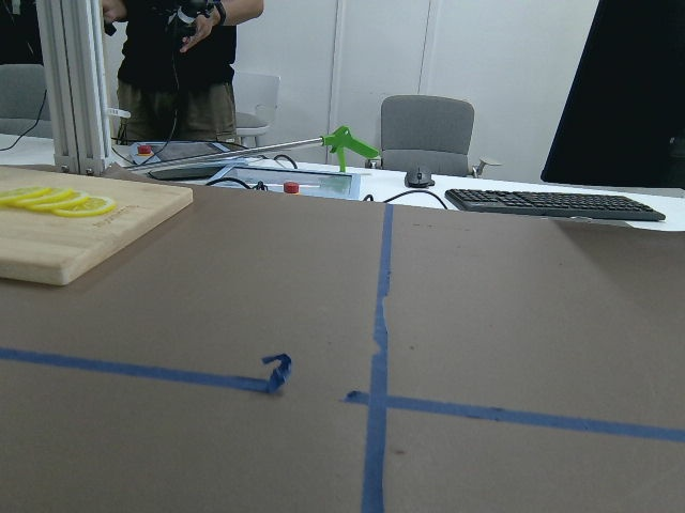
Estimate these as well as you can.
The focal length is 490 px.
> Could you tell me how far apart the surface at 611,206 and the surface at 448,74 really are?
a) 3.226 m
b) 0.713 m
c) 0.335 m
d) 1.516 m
d)
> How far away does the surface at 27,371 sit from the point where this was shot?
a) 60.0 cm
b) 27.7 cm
b)
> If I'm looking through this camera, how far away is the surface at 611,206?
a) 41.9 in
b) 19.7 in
a)
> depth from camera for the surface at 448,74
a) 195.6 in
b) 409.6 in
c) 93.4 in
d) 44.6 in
c)
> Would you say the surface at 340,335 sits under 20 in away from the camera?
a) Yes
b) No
a)
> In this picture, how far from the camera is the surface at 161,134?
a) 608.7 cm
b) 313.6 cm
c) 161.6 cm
c)
